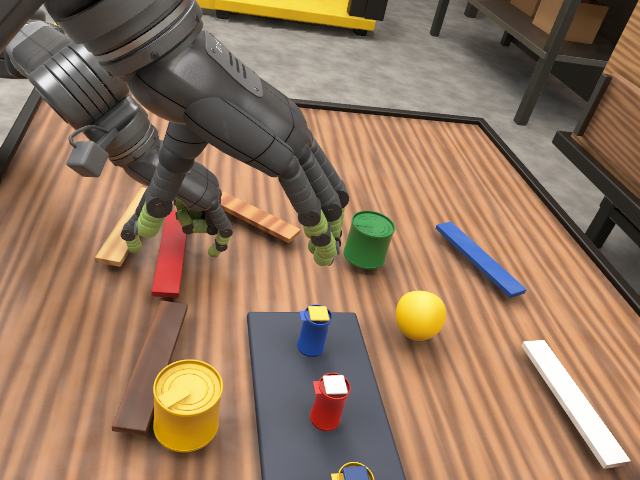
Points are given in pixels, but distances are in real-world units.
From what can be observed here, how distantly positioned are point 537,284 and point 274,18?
414.1 centimetres

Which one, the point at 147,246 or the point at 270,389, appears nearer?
the point at 270,389

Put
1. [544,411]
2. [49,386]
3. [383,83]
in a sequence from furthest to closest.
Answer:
[383,83], [544,411], [49,386]

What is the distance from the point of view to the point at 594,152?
2125 mm

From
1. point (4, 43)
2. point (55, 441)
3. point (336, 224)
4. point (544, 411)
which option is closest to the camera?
point (4, 43)

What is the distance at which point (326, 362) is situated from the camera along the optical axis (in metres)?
0.59

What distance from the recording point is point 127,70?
271 millimetres

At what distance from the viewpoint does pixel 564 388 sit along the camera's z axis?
24.13 inches

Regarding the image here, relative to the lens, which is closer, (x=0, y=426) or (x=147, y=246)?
(x=0, y=426)

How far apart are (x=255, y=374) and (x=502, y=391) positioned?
277mm

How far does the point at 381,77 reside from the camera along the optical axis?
3.81 meters

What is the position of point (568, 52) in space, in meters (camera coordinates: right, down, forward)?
(1.511, -1.140, 3.377)

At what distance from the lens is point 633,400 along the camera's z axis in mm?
645

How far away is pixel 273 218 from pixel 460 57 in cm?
419.6

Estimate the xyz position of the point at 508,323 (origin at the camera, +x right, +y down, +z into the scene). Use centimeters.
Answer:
(24.2, 10.7, 71.3)

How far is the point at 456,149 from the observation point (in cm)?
110.3

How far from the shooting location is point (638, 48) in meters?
1.94

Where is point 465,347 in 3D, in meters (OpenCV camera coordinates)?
(0.174, 0.129, 0.664)

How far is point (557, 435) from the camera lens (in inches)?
23.02

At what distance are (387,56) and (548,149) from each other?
4.853 ft

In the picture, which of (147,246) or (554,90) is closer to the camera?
(147,246)

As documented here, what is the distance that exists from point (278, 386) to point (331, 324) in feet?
0.36

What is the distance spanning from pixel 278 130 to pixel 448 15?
5873mm
